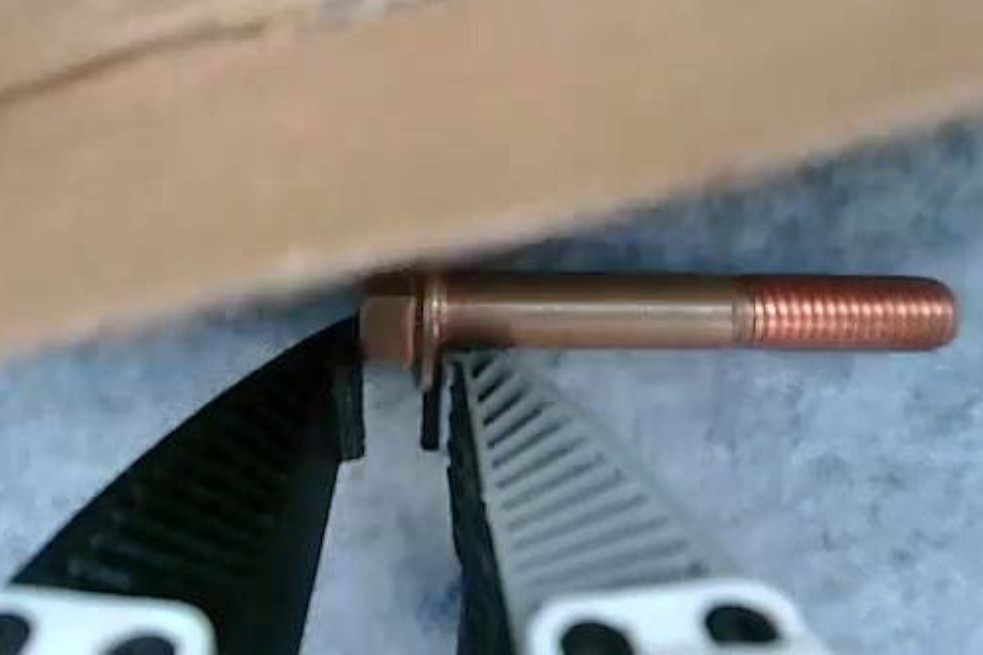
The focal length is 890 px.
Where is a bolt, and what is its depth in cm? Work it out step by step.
Position in the image: (653, 315)
Endpoints: (360, 328), (958, 328)
Apparent size = 958 − 360 = 598 px
Physical size ≈ 7.0 cm
Depth = focal length × physical size / apparent size = 890 × 7.0 / 598 = 10.4 cm
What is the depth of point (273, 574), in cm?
8.7
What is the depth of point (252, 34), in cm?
10.2
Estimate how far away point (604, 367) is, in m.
0.115
